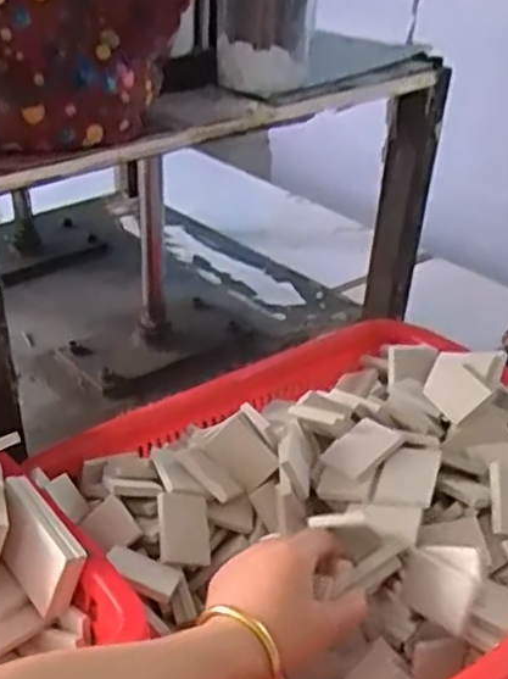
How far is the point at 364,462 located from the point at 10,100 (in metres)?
0.37

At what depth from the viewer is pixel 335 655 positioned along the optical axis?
0.57 meters

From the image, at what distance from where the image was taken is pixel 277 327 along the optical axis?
0.96 meters

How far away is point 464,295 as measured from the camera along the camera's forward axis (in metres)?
1.18

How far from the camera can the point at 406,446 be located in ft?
2.08

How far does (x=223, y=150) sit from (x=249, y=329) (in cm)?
123.7

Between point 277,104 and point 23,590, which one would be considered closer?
point 23,590

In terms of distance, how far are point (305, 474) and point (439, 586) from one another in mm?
134

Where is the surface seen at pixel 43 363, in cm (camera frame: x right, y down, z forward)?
(-23.4, 2.7, 88.7)

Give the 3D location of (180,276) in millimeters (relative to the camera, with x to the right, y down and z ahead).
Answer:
(-95, -77, 1056)

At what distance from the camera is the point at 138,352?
0.88 meters

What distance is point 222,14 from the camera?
2.345 ft

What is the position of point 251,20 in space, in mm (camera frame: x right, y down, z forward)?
(-6, -252, 714)

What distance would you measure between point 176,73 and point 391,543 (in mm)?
424

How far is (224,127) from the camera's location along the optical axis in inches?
26.30

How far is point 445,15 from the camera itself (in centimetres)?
131.9

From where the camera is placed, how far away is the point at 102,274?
3.514 ft

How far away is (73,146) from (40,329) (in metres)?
0.40

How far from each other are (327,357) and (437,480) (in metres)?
0.21
